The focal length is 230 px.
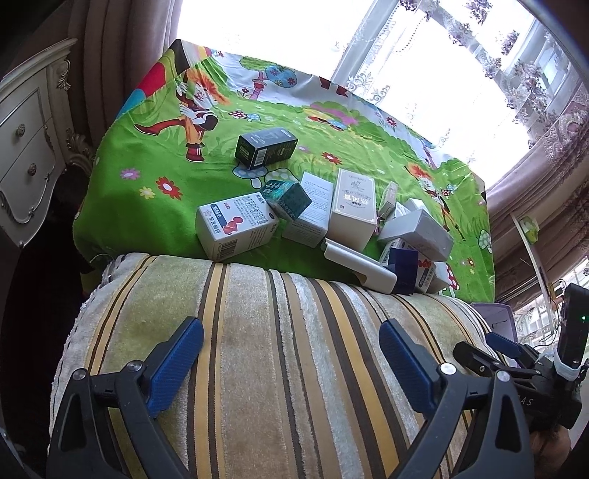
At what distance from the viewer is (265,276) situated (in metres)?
0.17

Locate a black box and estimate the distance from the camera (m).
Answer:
[266, 148], 0.278 m

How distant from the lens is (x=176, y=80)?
26.9 cm

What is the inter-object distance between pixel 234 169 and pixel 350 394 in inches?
11.04

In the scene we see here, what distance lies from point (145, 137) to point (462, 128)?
41.75 inches

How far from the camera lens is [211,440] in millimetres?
67

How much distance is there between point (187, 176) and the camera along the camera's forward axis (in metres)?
0.25

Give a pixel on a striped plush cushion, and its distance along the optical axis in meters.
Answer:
(280, 369), 0.106 meters

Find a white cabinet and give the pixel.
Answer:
[26, 162]

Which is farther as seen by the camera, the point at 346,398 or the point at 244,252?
the point at 244,252

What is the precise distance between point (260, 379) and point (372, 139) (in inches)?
24.39

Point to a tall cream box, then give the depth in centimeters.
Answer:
[353,210], 23.8 centimeters

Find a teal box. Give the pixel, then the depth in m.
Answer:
(289, 201), 0.203 m

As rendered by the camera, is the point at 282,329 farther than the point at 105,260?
No

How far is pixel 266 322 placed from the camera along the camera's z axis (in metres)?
0.13

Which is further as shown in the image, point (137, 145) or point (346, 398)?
point (137, 145)

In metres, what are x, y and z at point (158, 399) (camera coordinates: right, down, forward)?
(-0.048, 0.052, 0.060)

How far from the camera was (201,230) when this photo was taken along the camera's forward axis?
193mm

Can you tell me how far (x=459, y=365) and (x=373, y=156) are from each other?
1.533 feet

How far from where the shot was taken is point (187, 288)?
0.14 meters

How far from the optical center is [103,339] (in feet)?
0.30

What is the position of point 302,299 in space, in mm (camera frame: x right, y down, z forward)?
(8, 31, 154)
